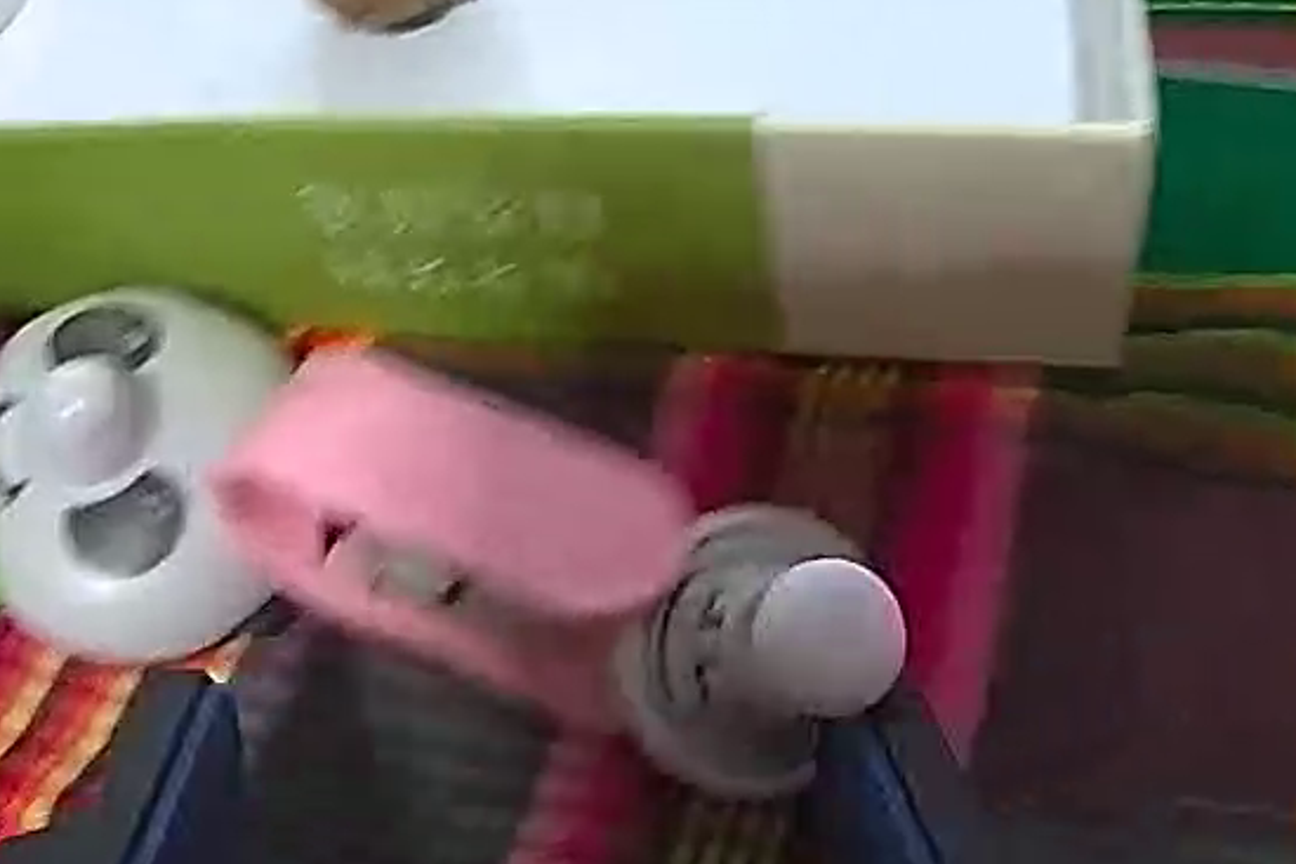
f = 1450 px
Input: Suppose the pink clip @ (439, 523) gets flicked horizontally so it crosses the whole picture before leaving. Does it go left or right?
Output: right
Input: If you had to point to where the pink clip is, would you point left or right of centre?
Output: left
